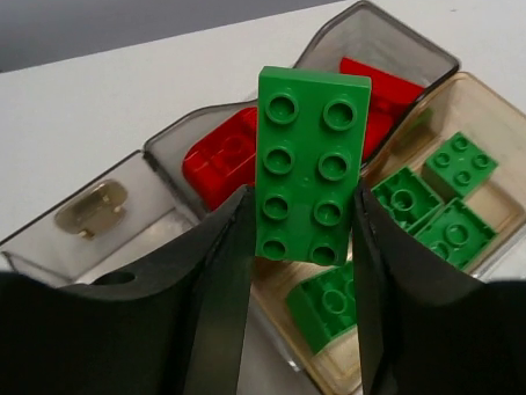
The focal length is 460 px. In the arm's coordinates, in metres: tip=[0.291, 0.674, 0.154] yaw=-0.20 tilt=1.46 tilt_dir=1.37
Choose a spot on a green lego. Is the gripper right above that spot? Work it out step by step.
Green lego: at (313, 114)
Going straight down, the gripper lands at: (305, 197)
Error right in the picture ≈ 0.003 m
Error up in the picture ≈ 0.009 m
Picture right, in the arm's axes = (cos(yaw), sin(yaw)) = (cos(-0.20), sin(-0.20)) = (0.980, -0.199)
Picture up, in the arm's axes = (-sin(yaw), cos(yaw)) = (0.199, 0.980)
Move = error right × picture right + error up × picture up = 0.003 × (0.980, -0.199) + 0.009 × (0.199, 0.980) = (0.005, 0.008) m
New position = tip + move = (0.291, 0.674) + (0.005, 0.008) = (0.296, 0.682) m
Length of the move = √(0.005² + 0.008²) = 0.009 m
Lined up (within 0.02 m)? 0.009 < 0.02, so yes
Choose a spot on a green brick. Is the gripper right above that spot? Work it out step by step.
Green brick: at (457, 233)
Going straight down, the gripper lands at: (305, 197)
Error right in the picture ≈ 0.078 m
Error up in the picture ≈ 0.031 m (as if seen from straight overhead; perspective puts the point's pixel below the landing spot)
Picture right, in the arm's axes = (cos(yaw), sin(yaw)) = (cos(-0.20), sin(-0.20)) = (0.980, -0.199)
Picture up, in the arm's axes = (-sin(yaw), cos(yaw)) = (0.199, 0.980)
Move = error right × picture right + error up × picture up = 0.078 × (0.980, -0.199) + 0.031 × (0.199, 0.980) = (0.083, 0.015) m
New position = tip + move = (0.291, 0.674) + (0.083, 0.015) = (0.374, 0.689) m
Length of the move = √(0.083² + 0.015²) = 0.084 m
Lined up (within 0.02 m)? 0.084 ≥ 0.02, so no
